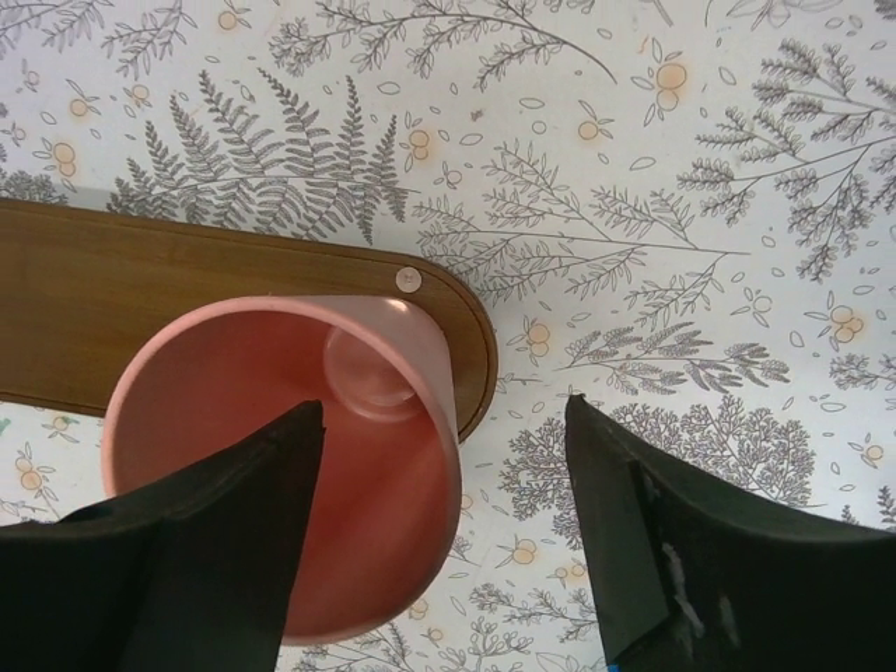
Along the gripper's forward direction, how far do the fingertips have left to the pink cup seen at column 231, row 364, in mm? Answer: 24 mm in the pointing direction.
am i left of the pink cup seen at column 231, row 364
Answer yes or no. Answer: No.
